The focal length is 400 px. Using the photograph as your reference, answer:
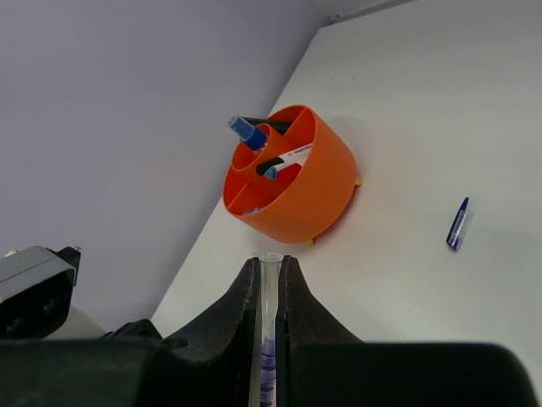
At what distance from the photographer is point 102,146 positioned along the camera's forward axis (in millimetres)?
614

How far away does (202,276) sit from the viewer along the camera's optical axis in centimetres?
60.9

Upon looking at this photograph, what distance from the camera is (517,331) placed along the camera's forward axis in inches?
10.45

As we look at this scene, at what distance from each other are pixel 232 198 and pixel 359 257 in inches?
6.68

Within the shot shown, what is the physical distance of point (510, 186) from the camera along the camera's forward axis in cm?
32.3

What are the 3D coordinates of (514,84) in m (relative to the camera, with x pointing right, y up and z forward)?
(0.234, 0.114, 0.373)

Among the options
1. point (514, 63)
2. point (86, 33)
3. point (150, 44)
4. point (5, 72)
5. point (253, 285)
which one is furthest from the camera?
point (150, 44)

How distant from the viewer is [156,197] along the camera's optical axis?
2.197ft

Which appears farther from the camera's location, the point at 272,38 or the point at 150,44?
the point at 272,38

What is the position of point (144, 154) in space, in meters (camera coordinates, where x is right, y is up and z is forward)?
(-0.203, 0.079, 0.648)

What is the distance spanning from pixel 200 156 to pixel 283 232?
0.315 m

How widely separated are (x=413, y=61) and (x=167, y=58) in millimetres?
374

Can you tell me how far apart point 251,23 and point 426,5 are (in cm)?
29.6

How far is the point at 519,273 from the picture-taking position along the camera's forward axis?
283 millimetres

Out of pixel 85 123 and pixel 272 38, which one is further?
pixel 272 38

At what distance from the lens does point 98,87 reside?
59.8 centimetres

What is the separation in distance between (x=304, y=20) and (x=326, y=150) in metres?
0.452

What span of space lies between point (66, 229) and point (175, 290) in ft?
0.617

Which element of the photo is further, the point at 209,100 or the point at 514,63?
the point at 209,100

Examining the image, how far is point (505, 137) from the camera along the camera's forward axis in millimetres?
351

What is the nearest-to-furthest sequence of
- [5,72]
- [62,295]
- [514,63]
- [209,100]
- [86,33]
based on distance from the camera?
[62,295]
[514,63]
[5,72]
[86,33]
[209,100]

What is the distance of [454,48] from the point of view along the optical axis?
46.1 cm

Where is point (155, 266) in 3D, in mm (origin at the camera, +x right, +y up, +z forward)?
(-200, -109, 689)
